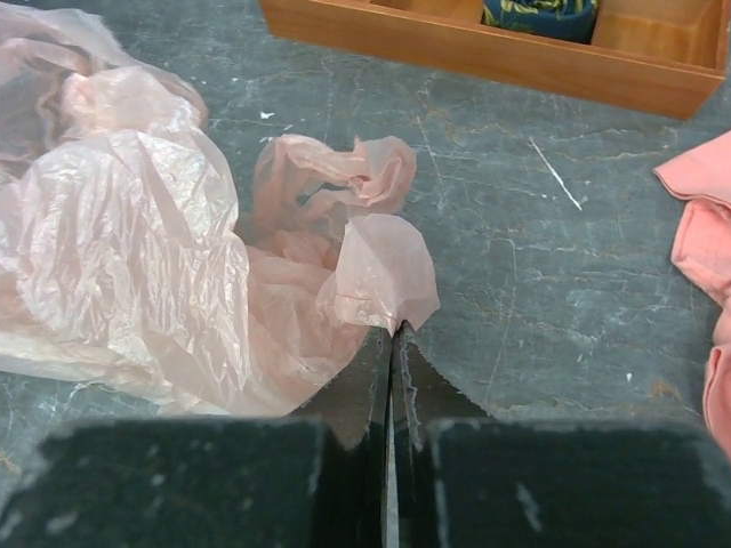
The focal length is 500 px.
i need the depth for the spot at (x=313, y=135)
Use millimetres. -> 390 mm
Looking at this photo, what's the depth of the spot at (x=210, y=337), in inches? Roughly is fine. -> 8 in
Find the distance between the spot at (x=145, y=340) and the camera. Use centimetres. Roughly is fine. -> 19 cm
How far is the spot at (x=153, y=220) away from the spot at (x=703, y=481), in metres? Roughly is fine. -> 0.20 m
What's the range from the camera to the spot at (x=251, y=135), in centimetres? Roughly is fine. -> 40 cm
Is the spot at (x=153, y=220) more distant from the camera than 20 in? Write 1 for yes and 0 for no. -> 0
